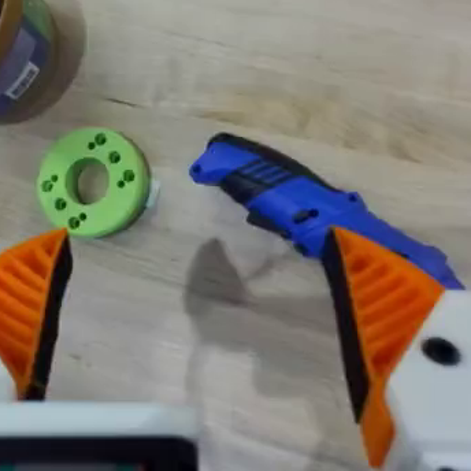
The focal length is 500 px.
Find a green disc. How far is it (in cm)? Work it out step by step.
Location: (92, 144)
Edges: (43, 207), (143, 157)
Span in the image = sqrt((143 - 43)^2 + (207 - 157)^2) = 112 px
Actual span: about 9.0 cm
Distance from the camera = focal length * actual span / span in the image = 500 * 9.0 / 112 = 40.2 cm
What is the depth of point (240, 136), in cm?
39.3
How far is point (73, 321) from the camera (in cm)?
40.8
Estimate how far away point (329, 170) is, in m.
0.38
